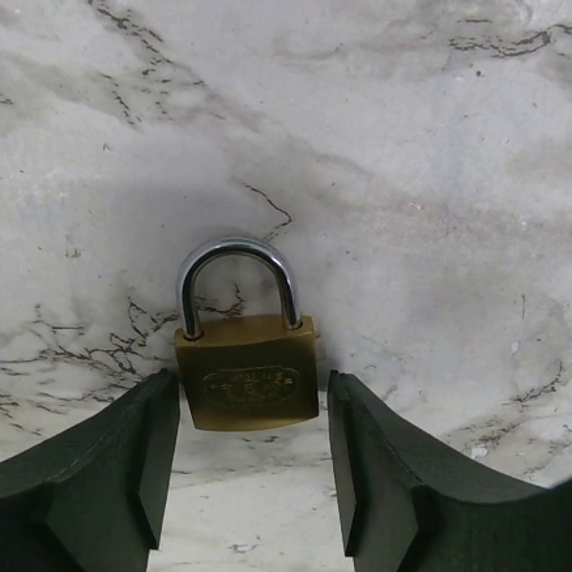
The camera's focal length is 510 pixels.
Query: Does the brass padlock near (247, 368) measure wider than 0.08 m across?
Result: No
Query: Let me know the depth of the brass padlock near (247, 368). In meters, please. Round it.
Result: 0.14 m
